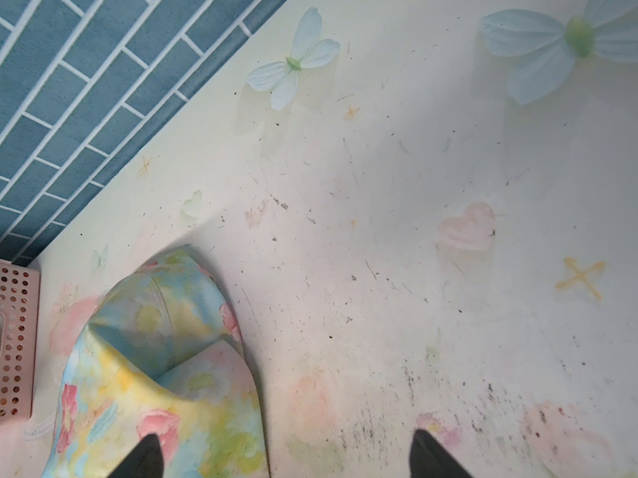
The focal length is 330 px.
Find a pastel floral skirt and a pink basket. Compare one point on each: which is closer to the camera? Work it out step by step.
Pastel floral skirt: at (174, 370), depth ≈ 26.7 cm
Pink basket: at (0, 380), depth ≈ 48.1 cm
Depths: 26.7 < 48.1
Closer to the camera: pastel floral skirt
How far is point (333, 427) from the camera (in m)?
0.25
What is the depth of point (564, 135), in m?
0.21
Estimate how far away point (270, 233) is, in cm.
32.8
